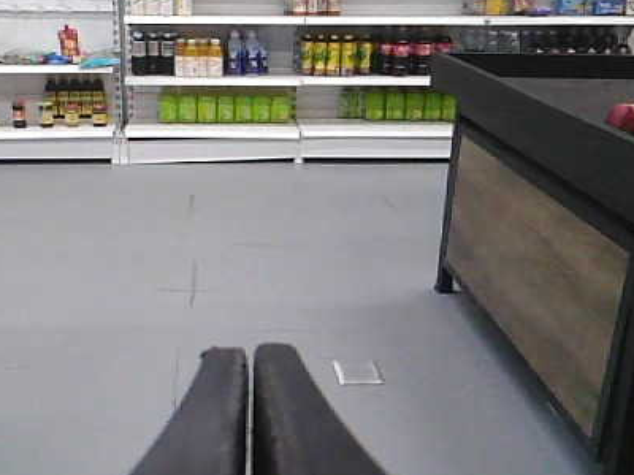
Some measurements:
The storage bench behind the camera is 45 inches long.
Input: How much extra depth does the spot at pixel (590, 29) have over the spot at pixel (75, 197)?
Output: 3 ft
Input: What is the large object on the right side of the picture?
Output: It is a dark display stand with a wood-look side panel.
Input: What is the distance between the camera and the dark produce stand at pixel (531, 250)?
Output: 6 ft
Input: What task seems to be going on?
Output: Perhaps moving through a store, but unclear
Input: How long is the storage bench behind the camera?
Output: The storage bench is 45 inches long.
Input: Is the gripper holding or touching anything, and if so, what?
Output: The gripper does not appear to be holding or touching anything.
